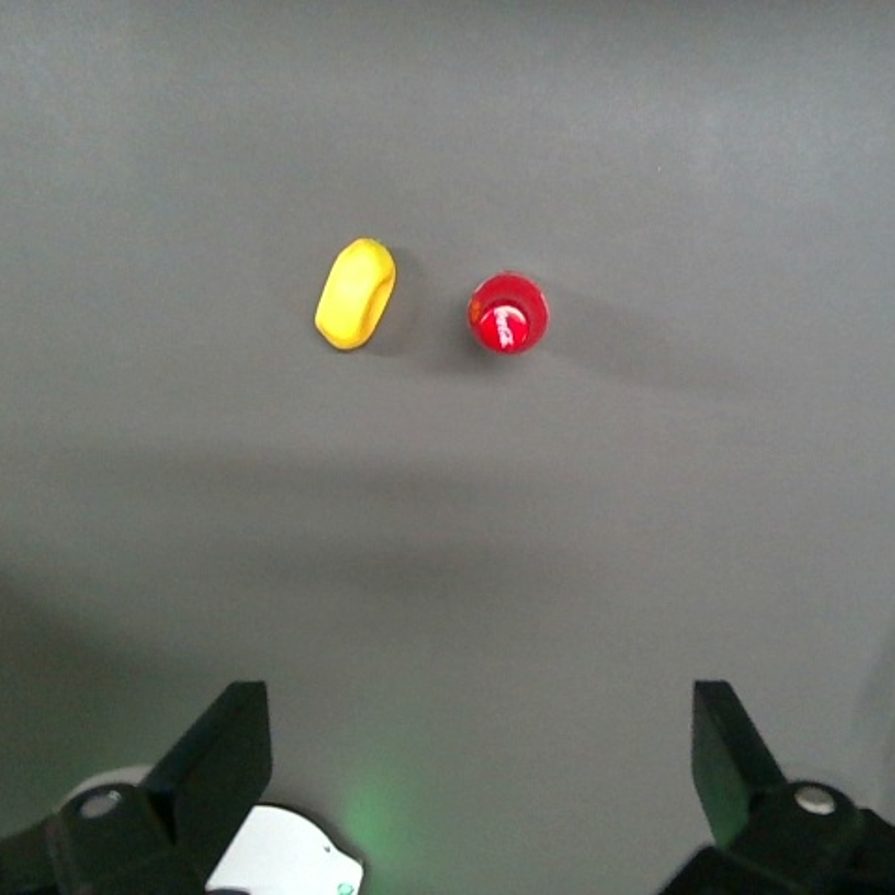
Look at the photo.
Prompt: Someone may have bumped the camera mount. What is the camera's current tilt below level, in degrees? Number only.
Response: 74

